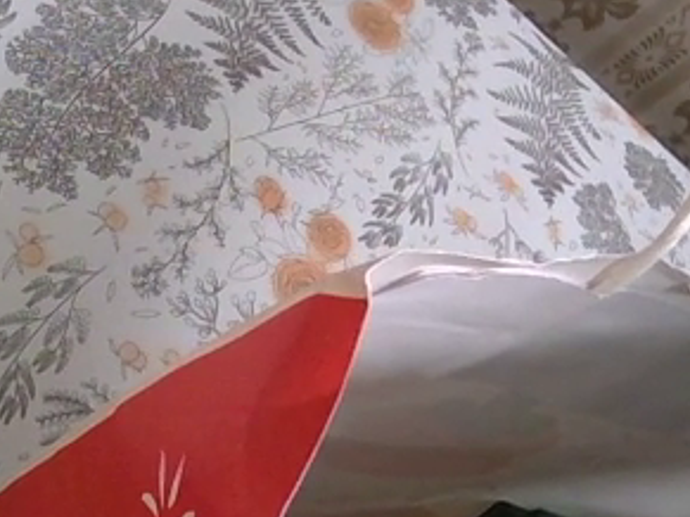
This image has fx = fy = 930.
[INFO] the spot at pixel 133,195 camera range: 43.7 centimetres
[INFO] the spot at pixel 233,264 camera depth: 45.3 centimetres
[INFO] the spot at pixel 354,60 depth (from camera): 57.9 centimetres
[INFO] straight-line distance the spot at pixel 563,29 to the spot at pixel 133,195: 47.4 centimetres
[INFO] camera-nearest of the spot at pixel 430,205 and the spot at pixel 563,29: the spot at pixel 430,205
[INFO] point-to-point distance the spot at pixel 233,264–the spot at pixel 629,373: 26.2 centimetres
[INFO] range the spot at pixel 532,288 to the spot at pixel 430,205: 37.3 centimetres
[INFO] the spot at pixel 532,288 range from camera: 18.6 centimetres
